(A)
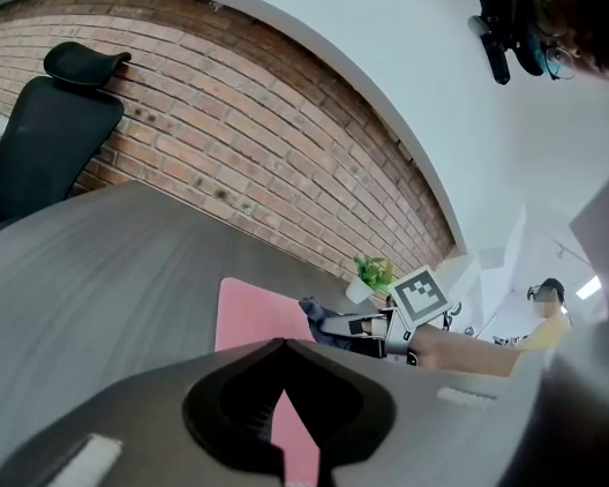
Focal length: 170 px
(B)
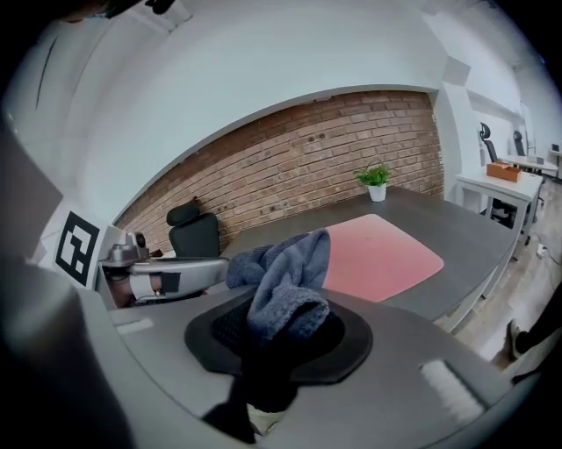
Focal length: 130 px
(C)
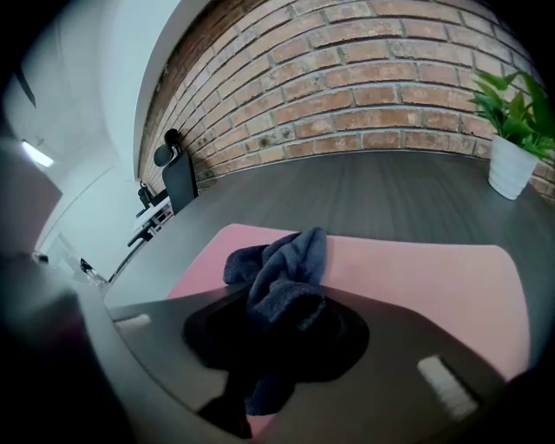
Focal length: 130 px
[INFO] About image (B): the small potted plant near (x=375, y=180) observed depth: 602mm
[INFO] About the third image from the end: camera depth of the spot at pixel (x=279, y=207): 643mm
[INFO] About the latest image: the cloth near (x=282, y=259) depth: 108mm
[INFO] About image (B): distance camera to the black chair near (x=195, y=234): 888mm
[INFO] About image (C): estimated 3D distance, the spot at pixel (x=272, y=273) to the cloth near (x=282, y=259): 15mm
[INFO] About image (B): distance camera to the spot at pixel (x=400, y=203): 522mm
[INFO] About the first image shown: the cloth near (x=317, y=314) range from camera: 263mm
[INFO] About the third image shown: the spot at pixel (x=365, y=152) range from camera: 299mm
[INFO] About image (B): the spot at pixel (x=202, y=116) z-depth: 608mm
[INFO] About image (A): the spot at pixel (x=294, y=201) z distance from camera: 655mm
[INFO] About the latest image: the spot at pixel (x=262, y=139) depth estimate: 433mm
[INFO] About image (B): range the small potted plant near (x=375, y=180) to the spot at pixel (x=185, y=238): 1341mm
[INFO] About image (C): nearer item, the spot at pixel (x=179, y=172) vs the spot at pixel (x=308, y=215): the spot at pixel (x=308, y=215)
